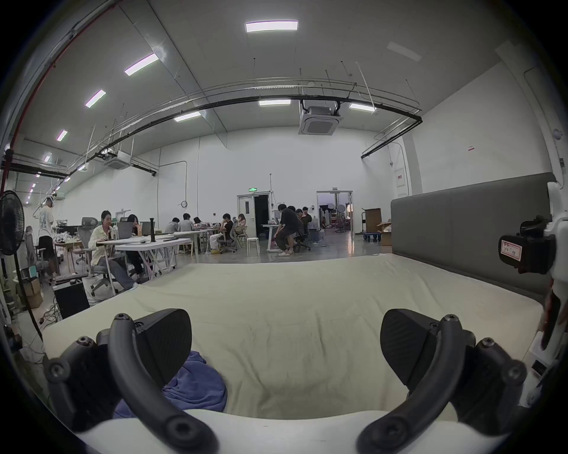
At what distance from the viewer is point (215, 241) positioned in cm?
451.8

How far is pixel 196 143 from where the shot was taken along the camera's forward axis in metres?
6.980

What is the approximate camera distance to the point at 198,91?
147.61 inches

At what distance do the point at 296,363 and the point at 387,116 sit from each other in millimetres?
8565

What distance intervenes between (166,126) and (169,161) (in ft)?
6.660

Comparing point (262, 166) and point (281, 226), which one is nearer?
point (281, 226)

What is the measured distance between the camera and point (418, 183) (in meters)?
5.991

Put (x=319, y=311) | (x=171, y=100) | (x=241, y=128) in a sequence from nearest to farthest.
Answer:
(x=319, y=311)
(x=171, y=100)
(x=241, y=128)

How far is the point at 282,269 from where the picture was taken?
122.3cm

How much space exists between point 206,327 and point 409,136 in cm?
955.8

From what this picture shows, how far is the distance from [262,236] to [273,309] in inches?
268.63

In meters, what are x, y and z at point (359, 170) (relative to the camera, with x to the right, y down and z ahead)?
(3.572, -2.703, 7.187)

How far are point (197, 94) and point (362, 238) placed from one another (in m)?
7.918

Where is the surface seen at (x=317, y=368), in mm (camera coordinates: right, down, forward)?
(80, 340, 307)

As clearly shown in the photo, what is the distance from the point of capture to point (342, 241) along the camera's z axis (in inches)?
236.93

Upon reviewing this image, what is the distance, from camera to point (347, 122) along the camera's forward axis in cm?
654.9

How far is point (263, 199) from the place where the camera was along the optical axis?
7.247 m

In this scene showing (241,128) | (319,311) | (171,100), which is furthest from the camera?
(241,128)

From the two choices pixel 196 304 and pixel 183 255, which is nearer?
pixel 196 304

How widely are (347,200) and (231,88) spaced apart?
650.0 centimetres

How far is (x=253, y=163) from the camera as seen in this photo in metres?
7.129

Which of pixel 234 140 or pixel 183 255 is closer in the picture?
pixel 183 255

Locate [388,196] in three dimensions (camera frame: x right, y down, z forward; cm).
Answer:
(511.8, -154.1, 719.1)
